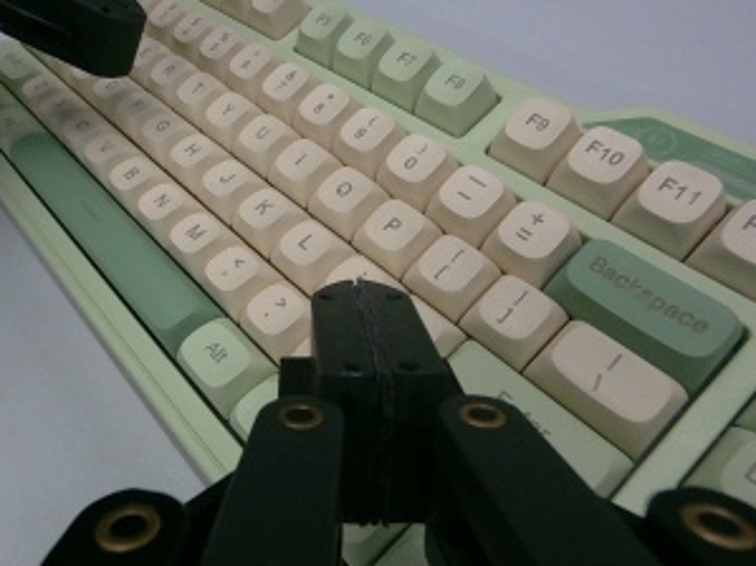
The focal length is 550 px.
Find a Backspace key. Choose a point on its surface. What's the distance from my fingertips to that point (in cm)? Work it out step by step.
Where the fingertips would meet: pixel (351, 322), depth ≈ 11.2 cm
Backspace key: pixel (643, 301), depth ≈ 11.7 cm
Forward = object depth - fingertip depth = 11.7 - 11.2 = 0.5 cm
Right of the fingertips ≈ 6.3 cm
Down from the fingertips ≈ -0.4 cm
Straight-line distance = √(forward² + right² + down²) = √(0.5² + 6.3² + (-0.4)²) = 6.3 cm
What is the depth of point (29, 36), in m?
0.17
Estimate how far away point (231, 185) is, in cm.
16.6
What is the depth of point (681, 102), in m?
0.19
